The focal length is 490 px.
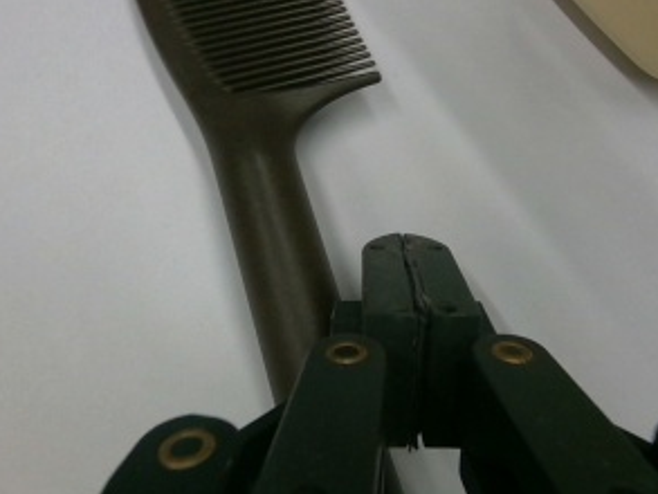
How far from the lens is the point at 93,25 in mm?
135

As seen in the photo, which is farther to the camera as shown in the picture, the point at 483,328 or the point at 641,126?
the point at 641,126

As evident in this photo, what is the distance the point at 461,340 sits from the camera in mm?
72

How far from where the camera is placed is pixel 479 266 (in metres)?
0.114

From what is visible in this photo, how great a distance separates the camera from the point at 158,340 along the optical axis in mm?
111

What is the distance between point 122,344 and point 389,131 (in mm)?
81

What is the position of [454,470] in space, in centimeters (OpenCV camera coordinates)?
(2.3, 4.2, 8.9)

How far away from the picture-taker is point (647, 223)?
11.6 cm

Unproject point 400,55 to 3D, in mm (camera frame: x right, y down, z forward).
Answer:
(20, -52, 131)

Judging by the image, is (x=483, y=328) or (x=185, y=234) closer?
(x=483, y=328)

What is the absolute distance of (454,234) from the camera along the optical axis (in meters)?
0.117

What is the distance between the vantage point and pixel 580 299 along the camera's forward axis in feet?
0.366

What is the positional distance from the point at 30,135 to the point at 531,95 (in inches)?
5.07

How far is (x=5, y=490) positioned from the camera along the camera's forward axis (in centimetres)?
10.4

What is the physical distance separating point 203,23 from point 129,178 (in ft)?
0.140

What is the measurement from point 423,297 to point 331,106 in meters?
0.069

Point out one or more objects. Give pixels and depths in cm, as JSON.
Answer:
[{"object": "handle", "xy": [272, 248], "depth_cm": 8.7}]

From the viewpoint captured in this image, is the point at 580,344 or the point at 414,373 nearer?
the point at 414,373
